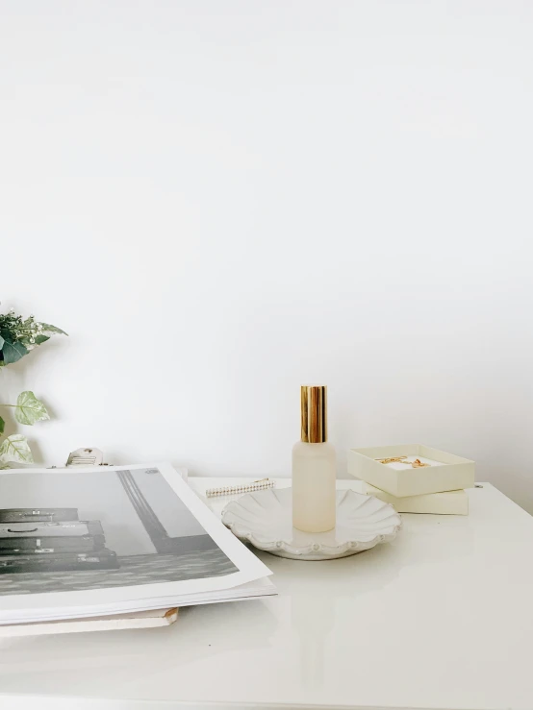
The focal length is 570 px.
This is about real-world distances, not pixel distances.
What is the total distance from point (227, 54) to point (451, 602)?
86 centimetres

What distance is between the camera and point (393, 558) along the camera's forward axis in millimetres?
558

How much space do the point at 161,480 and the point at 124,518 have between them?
5.7 inches

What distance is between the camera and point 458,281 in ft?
3.03

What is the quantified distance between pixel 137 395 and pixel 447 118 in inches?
26.8

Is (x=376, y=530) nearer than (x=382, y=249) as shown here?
Yes

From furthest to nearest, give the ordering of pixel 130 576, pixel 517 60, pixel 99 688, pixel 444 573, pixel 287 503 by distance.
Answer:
pixel 517 60 → pixel 287 503 → pixel 444 573 → pixel 130 576 → pixel 99 688

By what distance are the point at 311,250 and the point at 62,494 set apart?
0.53m

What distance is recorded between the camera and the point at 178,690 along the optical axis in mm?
344

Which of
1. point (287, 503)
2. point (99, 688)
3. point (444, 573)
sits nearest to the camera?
point (99, 688)

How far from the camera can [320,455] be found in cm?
59

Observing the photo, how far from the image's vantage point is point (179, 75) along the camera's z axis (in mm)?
937

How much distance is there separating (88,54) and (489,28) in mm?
654

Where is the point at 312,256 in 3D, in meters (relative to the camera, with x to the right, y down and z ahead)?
(0.08, -0.16, 0.93)

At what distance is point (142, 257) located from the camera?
95 centimetres

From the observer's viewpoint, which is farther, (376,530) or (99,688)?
(376,530)

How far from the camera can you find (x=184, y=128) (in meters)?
0.94

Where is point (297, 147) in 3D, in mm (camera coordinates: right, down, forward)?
(51, -340, 928)

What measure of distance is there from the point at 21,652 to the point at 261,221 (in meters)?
0.71

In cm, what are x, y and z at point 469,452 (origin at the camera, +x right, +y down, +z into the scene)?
(33, 16, 93)

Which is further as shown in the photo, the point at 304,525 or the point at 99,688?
the point at 304,525

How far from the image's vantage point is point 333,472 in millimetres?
593

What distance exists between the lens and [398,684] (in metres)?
0.35
